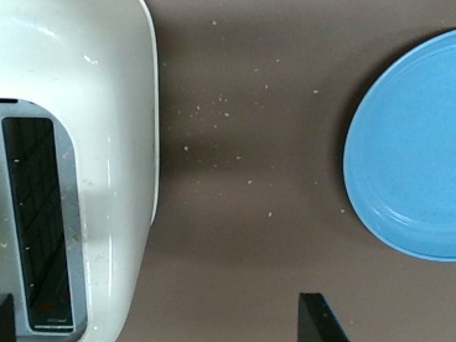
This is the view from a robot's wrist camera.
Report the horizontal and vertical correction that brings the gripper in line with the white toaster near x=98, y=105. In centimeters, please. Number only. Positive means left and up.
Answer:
3.2, 6.4
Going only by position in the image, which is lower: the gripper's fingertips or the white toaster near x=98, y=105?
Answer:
the gripper's fingertips
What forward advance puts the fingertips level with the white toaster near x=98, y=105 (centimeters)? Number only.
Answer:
6.7
